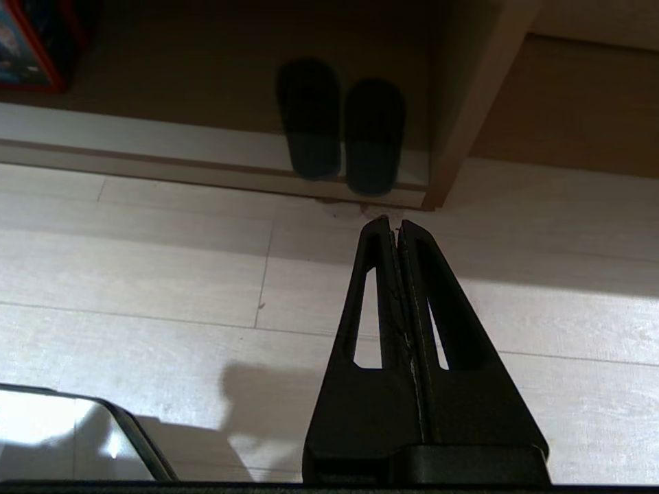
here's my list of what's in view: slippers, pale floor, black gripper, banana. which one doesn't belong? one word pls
banana
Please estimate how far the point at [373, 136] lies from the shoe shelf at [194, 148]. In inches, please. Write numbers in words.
twelve inches
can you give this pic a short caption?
dark slippers on a low shelf
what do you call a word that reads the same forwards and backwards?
it's called a palindrome, like "level".
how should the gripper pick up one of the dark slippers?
open the jaws, close them gently on one side edge of the slipper, and lift it straight up before pulling away.
